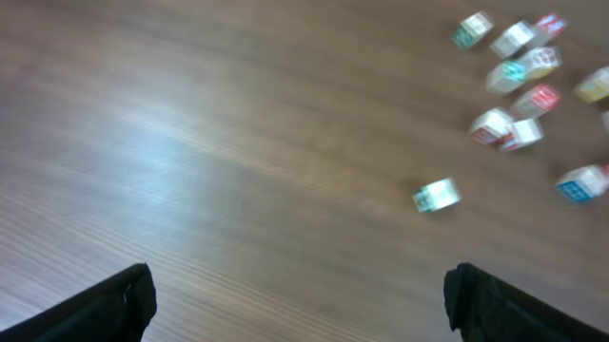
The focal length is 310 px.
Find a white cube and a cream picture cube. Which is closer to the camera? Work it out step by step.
White cube: at (525, 133), depth ≈ 39.1 cm
Cream picture cube: at (519, 34), depth ≈ 43.7 cm
Comparison: 39.1 < 43.7
Closer: white cube
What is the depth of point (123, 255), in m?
0.333
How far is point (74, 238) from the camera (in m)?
0.334
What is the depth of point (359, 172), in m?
0.386
